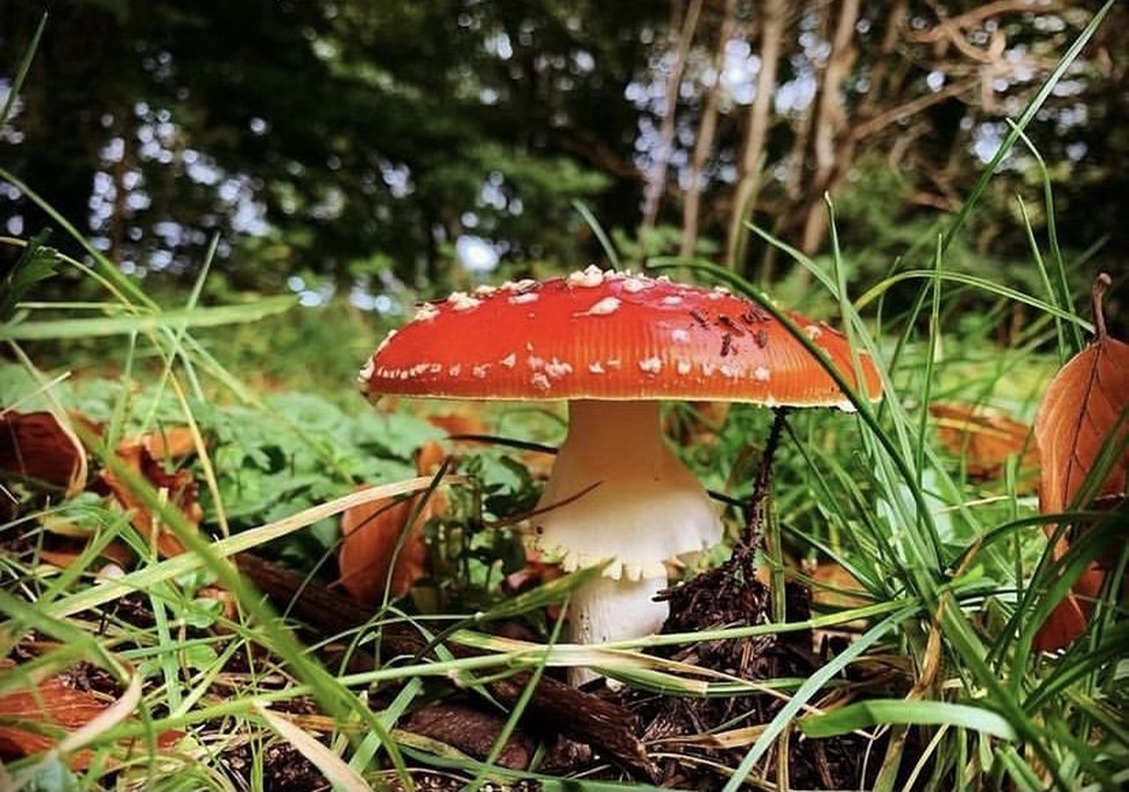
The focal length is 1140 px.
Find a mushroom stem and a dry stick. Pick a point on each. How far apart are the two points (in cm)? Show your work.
Mushroom stem: pixel (622, 517), depth ≈ 30.4 cm
Dry stick: pixel (404, 640), depth ≈ 27.9 cm
Offset across the image ≈ 6.1 cm
Depth offset = 30.4 - 27.9 = 2.5 cm
Distance = sqrt(offset across the image^2 + depth offset^2) = sqrt(6.1^2 + 2.5^2) = 6.6 cm
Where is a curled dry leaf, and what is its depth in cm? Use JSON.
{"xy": [385, 536], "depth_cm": 34.0}
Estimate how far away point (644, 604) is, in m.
0.318
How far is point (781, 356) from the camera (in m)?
0.258
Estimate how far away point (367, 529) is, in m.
0.337
